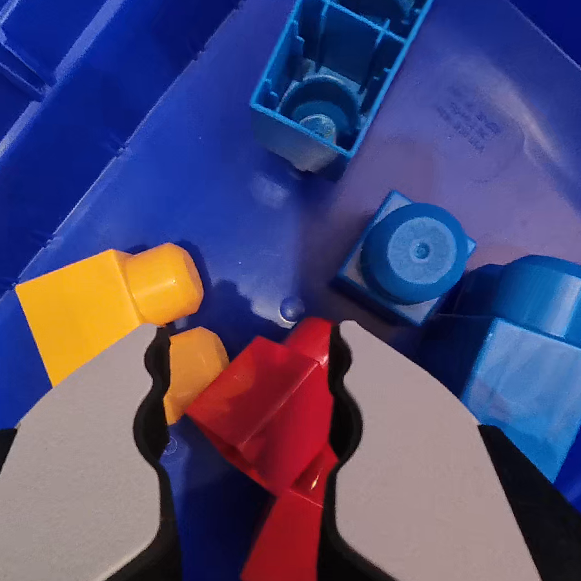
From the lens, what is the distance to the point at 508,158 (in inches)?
8.07

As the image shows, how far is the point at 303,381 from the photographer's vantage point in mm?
161

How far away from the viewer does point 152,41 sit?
18.2 centimetres

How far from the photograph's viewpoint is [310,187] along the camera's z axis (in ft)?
0.675

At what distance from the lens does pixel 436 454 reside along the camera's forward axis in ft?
0.284

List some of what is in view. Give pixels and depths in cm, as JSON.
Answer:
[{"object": "hollow two-stud blue block", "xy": [359, 22], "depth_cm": 15.2}, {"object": "smaller single-stud blue block", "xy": [406, 257], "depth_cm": 14.6}, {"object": "light blue block", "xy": [527, 364], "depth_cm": 13.8}, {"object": "yellow block", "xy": [97, 304], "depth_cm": 17.2}]

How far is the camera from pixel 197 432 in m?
0.204

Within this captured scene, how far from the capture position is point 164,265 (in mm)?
176

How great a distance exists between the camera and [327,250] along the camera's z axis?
205 mm
